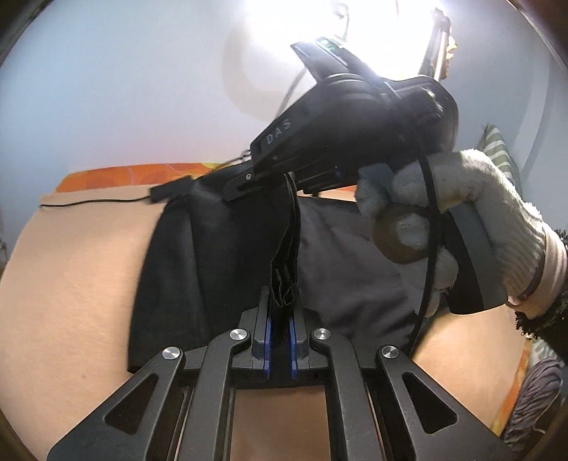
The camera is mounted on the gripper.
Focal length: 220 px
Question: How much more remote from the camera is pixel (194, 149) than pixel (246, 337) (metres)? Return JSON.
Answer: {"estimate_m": 0.272}

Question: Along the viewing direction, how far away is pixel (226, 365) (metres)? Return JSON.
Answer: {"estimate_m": 0.063}

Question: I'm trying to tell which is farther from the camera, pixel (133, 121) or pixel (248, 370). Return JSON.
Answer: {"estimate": "pixel (133, 121)"}

